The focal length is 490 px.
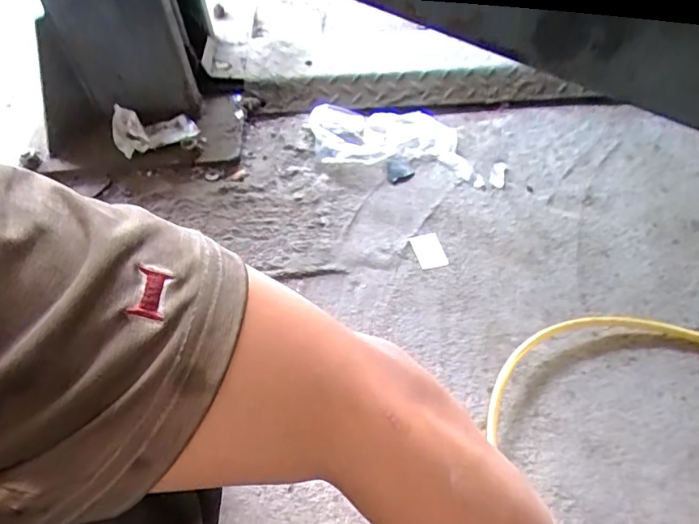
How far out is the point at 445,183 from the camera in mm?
846

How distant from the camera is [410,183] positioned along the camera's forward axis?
2.752 ft

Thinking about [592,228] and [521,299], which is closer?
[521,299]

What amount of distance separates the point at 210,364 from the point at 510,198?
0.751 m

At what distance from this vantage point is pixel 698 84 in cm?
56.6

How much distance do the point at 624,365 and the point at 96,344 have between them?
2.173 feet

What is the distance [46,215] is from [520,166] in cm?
87.0

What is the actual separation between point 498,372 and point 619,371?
16.2cm

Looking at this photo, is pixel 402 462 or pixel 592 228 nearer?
pixel 402 462

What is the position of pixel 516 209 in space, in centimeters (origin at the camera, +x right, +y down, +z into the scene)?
(27.6, -8.6, 80.6)

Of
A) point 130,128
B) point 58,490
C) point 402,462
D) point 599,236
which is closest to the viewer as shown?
point 58,490

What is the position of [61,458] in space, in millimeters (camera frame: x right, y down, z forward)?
(-84, 58, 143)

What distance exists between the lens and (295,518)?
0.526 meters

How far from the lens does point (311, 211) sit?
2.575ft

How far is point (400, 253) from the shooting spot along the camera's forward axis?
2.418 feet

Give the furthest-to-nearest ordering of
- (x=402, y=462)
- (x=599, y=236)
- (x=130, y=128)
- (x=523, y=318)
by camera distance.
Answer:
(x=130, y=128) → (x=599, y=236) → (x=523, y=318) → (x=402, y=462)

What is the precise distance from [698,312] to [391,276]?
0.436 meters

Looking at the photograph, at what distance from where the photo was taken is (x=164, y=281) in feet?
0.535

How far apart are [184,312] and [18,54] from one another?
830mm

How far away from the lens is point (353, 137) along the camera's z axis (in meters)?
0.893

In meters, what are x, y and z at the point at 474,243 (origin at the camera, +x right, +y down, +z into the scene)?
(0.193, -0.028, 0.752)

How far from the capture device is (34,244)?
147 millimetres

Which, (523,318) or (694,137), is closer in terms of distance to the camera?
(523,318)
